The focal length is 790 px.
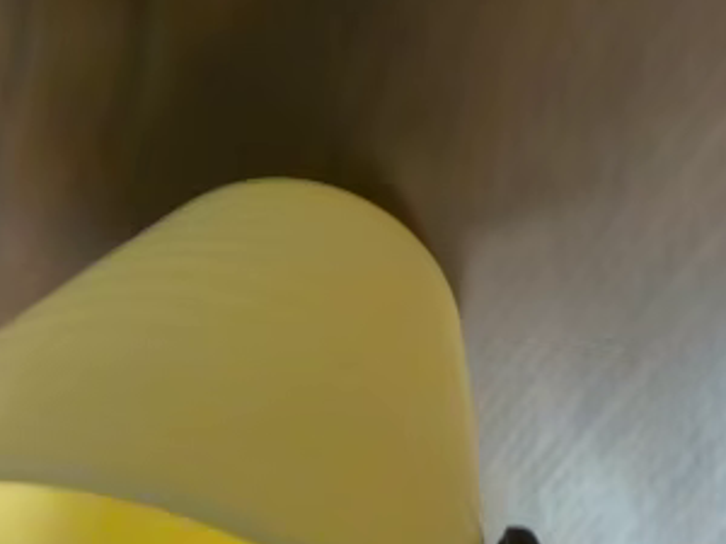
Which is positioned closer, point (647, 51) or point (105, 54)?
point (647, 51)

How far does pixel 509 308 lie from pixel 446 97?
0.127ft

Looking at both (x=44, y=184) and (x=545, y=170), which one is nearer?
(x=545, y=170)

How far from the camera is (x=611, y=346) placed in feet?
0.45

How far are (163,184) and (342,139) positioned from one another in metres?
0.04

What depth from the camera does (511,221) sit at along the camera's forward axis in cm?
13.6

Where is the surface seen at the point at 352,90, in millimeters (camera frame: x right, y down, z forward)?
(-1, -31, 137)

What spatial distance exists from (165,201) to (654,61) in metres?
0.09

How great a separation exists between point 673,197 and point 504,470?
0.06m

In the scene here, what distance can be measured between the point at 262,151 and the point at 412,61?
0.03m

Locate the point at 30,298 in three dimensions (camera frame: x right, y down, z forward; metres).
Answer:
(-0.064, 0.005, 0.162)

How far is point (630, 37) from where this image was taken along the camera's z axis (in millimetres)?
124

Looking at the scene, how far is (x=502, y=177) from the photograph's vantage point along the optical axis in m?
0.14

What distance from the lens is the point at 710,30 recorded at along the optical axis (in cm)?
12.1

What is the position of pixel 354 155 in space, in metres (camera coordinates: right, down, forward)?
(-0.001, -0.020, 0.140)

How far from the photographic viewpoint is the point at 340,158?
0.461 ft

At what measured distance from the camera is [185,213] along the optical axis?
0.461 feet

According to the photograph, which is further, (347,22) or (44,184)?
(44,184)

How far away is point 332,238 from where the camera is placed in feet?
0.41

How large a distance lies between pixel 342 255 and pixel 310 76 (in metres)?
0.04

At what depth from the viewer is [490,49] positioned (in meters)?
0.13
